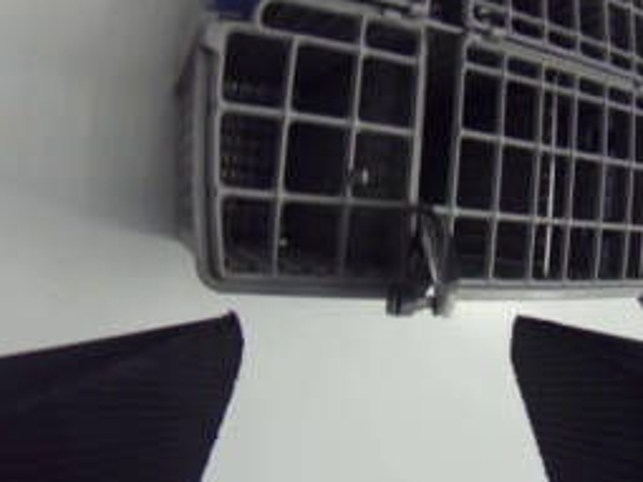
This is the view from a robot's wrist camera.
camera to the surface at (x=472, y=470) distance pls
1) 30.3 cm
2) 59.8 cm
1

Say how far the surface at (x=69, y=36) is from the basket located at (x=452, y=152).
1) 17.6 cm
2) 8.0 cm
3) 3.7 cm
1

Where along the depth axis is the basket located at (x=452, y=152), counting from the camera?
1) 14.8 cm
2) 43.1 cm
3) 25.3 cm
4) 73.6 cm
1

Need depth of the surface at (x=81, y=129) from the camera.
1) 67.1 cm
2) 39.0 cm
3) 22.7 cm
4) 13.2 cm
3

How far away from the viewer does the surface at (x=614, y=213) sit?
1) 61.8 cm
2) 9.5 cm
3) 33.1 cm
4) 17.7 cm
4

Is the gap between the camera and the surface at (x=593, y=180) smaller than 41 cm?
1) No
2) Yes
2

